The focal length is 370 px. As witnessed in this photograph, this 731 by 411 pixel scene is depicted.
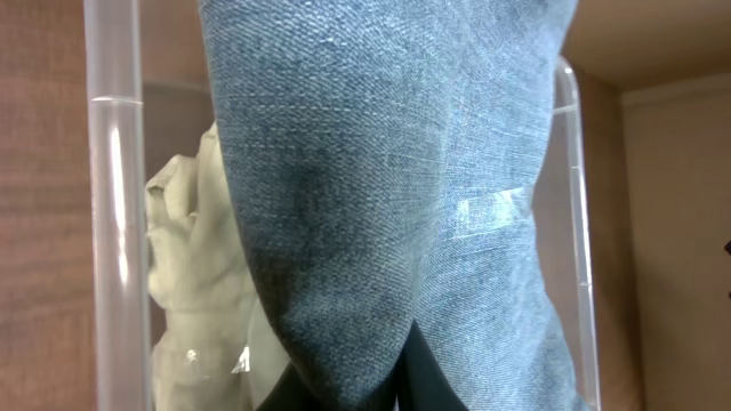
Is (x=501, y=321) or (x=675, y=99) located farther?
(x=675, y=99)

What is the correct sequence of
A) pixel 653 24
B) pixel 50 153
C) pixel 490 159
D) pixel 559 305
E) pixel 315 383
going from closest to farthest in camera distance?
pixel 315 383
pixel 490 159
pixel 50 153
pixel 559 305
pixel 653 24

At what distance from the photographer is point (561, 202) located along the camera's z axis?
0.847 ft

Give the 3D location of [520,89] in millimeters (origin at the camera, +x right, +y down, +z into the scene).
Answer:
(63, -48, 152)

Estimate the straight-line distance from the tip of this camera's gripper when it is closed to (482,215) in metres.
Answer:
0.088

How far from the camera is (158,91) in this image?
0.676 feet

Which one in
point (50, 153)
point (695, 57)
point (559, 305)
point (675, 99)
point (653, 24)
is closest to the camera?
point (50, 153)

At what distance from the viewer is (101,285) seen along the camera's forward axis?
184mm

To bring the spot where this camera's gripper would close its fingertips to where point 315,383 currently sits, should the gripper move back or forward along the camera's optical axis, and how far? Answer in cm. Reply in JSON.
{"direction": "back", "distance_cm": 3.1}

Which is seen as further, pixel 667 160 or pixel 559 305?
pixel 667 160

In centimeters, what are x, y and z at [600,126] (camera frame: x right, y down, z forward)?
(43.2, -14.8, 67.9)

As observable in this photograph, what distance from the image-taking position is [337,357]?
0.069 m

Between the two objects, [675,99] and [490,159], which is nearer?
[490,159]

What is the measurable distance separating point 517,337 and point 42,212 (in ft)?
0.749

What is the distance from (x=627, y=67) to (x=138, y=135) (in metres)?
0.757

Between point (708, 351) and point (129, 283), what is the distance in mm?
933

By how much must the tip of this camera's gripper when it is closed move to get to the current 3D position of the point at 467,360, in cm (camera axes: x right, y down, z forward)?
(4.2, 2.8, 5.3)

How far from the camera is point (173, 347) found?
186 mm

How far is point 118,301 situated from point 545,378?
0.690ft

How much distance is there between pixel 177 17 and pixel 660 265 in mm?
896

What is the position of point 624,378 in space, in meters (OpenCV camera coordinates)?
(0.473, 0.317, 0.673)

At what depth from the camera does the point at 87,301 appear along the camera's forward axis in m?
0.183

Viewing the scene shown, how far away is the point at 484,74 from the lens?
138 mm

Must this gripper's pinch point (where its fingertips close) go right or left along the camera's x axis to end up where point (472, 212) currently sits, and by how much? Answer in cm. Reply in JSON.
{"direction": "right", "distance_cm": 4.6}

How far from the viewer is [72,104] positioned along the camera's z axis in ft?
0.606

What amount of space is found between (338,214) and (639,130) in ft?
2.945

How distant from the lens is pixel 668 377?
72.2 centimetres
